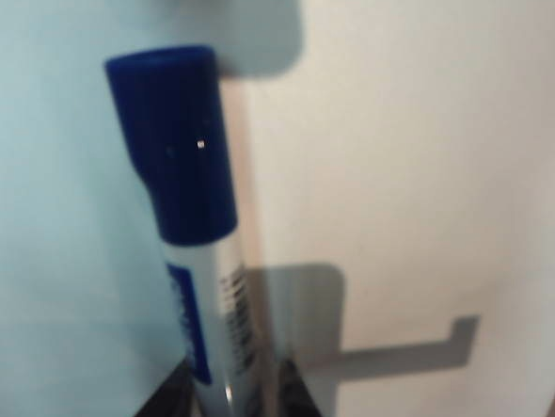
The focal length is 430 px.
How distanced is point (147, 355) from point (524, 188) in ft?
0.316

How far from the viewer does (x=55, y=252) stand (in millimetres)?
88

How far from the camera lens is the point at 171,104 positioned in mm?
63

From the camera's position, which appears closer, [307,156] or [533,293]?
[307,156]

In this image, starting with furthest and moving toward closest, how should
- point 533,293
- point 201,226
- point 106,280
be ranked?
point 533,293
point 106,280
point 201,226

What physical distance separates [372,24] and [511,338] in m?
0.094

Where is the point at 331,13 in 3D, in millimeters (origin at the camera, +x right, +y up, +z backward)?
(10, 35, -76)

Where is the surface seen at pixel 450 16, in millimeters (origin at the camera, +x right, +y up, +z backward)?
(32, 36, -79)

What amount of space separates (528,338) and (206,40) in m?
0.115

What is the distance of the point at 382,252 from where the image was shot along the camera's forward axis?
0.329 feet

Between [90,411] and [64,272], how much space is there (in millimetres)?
41

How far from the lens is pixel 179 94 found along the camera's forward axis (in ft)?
0.207

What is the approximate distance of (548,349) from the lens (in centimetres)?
12.4

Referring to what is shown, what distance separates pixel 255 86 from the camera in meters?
0.079

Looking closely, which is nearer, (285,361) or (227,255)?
(227,255)

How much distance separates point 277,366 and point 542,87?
0.088 metres

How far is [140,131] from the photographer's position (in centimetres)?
6.5

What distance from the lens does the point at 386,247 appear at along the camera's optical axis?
3.92 inches

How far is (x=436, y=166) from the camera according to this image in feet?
0.303

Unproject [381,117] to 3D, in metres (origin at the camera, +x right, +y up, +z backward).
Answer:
(0.021, 0.018, -0.086)

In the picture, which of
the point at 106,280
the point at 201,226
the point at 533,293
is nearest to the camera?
the point at 201,226

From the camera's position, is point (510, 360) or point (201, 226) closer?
point (201, 226)

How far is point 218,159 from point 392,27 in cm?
4.1
